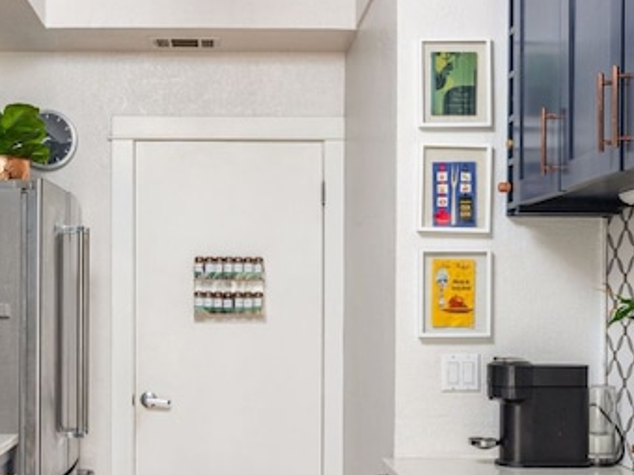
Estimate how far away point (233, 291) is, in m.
4.211
